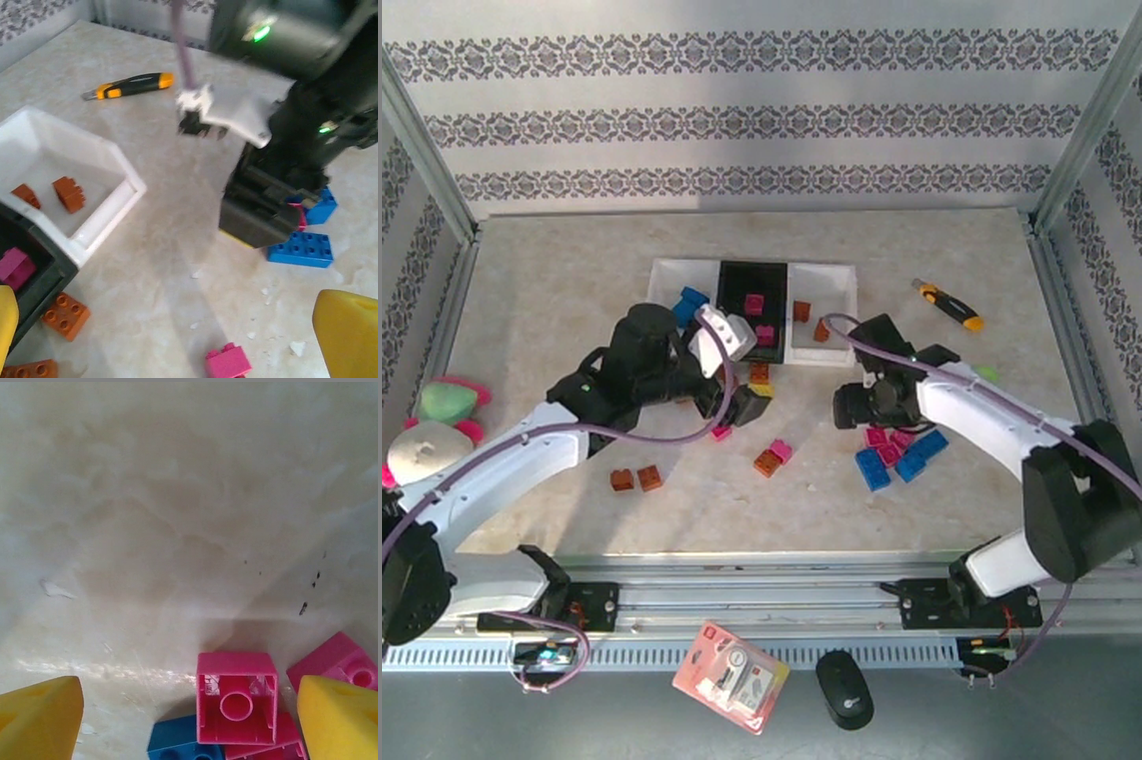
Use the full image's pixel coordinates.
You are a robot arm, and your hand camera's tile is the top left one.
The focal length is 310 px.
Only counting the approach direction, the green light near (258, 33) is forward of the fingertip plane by 10.0 cm.
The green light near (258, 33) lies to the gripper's right.
